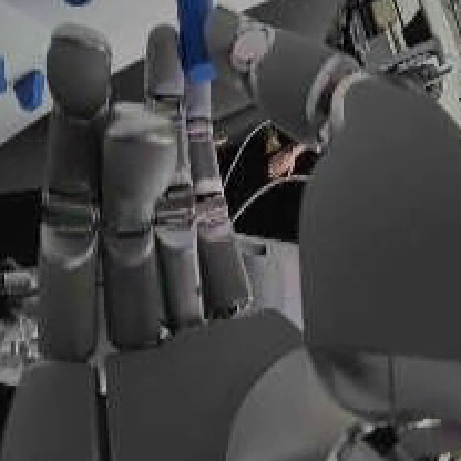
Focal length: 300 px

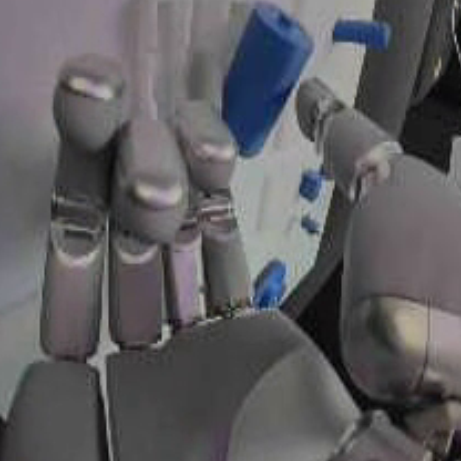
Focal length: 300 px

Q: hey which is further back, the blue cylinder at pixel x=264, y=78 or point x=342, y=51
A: point x=342, y=51
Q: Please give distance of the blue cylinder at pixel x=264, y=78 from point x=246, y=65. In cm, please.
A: ~1.0 cm
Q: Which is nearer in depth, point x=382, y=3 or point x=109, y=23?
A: point x=109, y=23
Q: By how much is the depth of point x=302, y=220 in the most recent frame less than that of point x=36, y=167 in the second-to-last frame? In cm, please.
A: 10.6 cm
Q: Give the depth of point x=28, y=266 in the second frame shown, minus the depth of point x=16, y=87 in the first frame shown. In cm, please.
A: -3.0 cm
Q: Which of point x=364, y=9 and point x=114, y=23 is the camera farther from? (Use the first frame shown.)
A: point x=364, y=9
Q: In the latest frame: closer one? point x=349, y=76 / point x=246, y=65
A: point x=246, y=65
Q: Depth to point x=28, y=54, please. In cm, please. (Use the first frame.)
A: ~14.3 cm
